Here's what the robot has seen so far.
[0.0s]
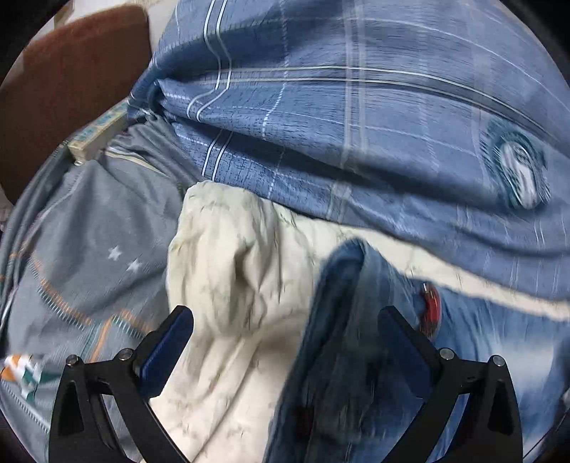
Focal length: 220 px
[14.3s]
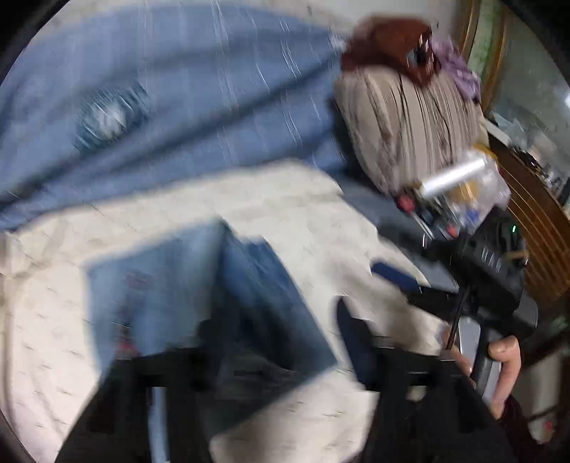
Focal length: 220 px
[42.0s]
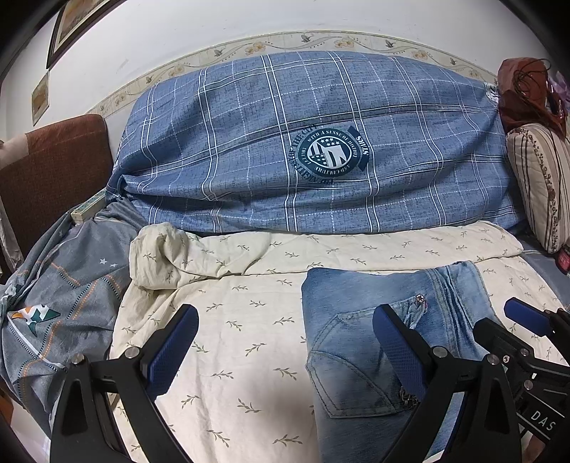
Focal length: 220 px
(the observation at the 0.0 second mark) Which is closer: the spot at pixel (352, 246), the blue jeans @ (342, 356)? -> the blue jeans @ (342, 356)
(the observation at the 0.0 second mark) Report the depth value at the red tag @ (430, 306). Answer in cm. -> about 17.6 cm
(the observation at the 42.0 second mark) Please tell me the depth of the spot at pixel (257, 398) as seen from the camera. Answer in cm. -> about 18.5 cm
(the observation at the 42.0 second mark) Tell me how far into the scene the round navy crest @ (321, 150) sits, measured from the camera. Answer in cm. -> about 39.8 cm
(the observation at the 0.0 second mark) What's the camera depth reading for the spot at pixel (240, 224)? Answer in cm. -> about 17.1 cm
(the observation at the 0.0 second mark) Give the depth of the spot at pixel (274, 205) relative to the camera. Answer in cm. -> about 25.4 cm
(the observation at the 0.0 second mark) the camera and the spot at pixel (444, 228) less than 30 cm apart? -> yes
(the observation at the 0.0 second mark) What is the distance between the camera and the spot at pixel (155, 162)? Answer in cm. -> about 23.7 cm
